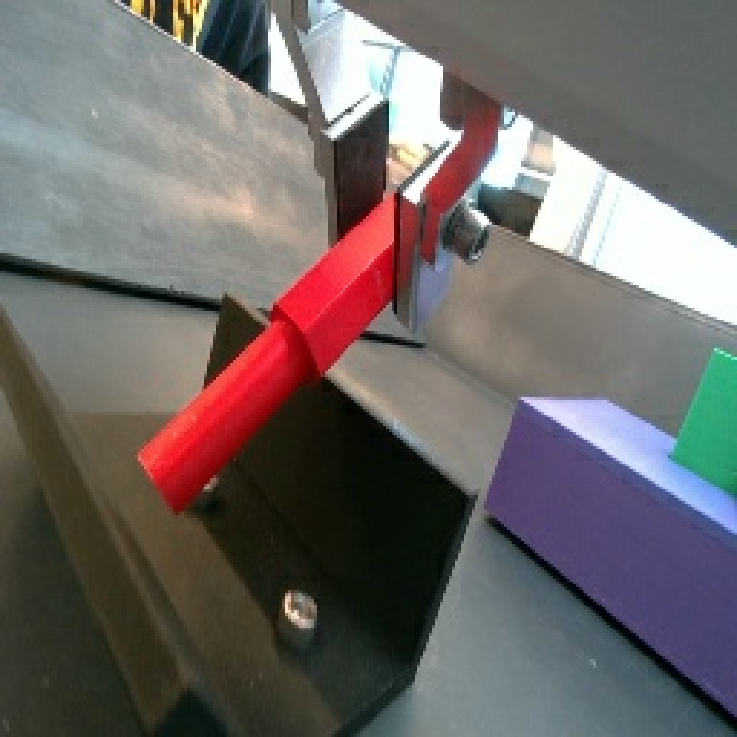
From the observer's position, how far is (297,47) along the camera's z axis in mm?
117

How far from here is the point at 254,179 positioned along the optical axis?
1.417ft

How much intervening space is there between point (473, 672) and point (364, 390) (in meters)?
0.21

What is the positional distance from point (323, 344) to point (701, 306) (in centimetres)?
56.0

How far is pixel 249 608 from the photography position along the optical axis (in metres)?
0.12

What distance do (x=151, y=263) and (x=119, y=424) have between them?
18.2 cm

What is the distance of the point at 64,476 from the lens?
81 mm

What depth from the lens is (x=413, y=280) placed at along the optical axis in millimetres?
131

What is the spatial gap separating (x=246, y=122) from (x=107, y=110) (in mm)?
148

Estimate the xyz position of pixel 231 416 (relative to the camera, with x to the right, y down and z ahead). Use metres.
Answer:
(-0.032, 0.009, 0.113)

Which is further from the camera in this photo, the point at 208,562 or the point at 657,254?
the point at 657,254

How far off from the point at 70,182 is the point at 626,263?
591 mm

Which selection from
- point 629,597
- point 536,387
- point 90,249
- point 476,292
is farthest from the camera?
point 476,292

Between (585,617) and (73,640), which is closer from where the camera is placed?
(73,640)

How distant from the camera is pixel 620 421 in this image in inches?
12.67

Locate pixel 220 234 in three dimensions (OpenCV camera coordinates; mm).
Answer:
(-118, -84, 377)

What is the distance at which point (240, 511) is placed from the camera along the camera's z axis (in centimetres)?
15.0

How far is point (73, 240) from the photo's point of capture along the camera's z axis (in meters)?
0.28

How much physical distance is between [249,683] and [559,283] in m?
0.51

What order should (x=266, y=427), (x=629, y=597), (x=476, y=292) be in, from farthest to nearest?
(x=476, y=292) > (x=629, y=597) > (x=266, y=427)

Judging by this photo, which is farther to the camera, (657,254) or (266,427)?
(657,254)

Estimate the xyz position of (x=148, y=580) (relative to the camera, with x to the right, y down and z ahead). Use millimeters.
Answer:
(-35, 26, 74)

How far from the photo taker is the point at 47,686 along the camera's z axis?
0.09 meters
